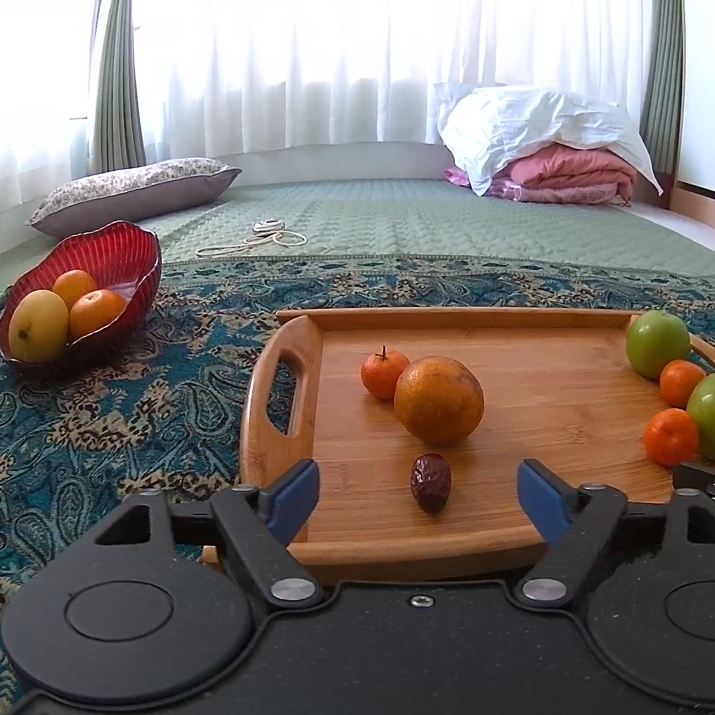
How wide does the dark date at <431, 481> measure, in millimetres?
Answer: The dark date at <431, 481>: about 20 millimetres.
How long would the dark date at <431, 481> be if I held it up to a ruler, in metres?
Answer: 0.031 metres end to end.
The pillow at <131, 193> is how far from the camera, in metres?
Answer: The pillow at <131, 193> sits about 0.949 metres away.
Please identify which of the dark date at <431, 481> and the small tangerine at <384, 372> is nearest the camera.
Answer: Looks like the dark date.
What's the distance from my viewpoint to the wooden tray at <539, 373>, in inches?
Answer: 13.0 inches.
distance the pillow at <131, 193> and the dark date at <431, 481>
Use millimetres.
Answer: About 1240 millimetres apart.
